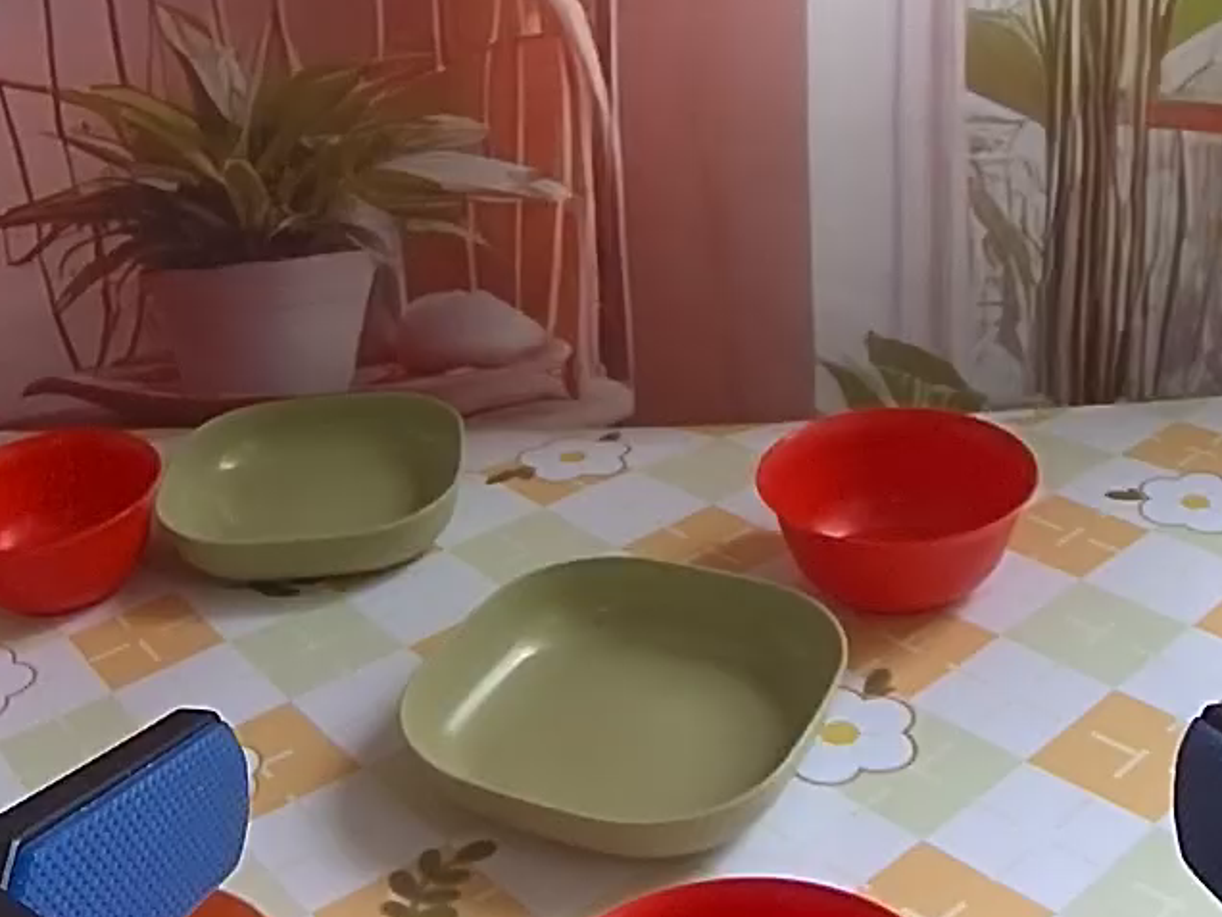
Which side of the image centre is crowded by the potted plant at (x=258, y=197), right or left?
left
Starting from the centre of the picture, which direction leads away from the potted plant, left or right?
right
